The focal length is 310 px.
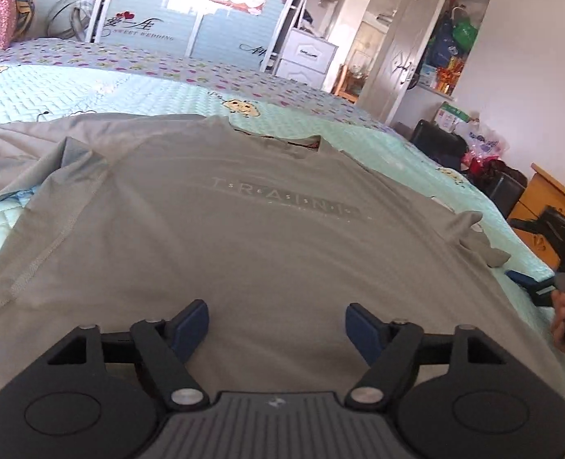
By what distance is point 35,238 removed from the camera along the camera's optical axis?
5.23 inches

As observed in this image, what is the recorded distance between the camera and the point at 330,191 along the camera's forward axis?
31.8 centimetres

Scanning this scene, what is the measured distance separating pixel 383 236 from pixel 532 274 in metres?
0.371

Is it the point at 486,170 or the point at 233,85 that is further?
the point at 486,170

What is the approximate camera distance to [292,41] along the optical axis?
1.880 m

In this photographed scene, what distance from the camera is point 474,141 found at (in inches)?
63.79

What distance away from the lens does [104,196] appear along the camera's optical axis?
184 millimetres

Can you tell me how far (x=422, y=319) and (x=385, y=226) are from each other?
12.3 cm

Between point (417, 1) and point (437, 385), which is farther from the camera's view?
point (417, 1)

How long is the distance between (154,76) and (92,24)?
1670mm

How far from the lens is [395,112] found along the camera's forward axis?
2.489 metres

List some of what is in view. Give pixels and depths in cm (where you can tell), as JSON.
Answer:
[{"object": "open door", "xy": [408, 55], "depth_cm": 212.4}, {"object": "grey T-shirt", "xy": [248, 218], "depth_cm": 22.5}, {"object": "wooden desk", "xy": [552, 190]}, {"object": "mint quilted bed", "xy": [15, 91]}]

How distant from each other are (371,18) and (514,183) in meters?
4.289

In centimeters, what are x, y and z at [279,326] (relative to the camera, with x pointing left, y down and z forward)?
(0.2, 5.0, 15.3)

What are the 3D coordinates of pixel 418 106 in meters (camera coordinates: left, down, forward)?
(-1.192, -1.077, 2.343)

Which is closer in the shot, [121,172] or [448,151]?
[121,172]

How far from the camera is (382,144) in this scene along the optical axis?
2.234ft

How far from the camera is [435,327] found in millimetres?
201
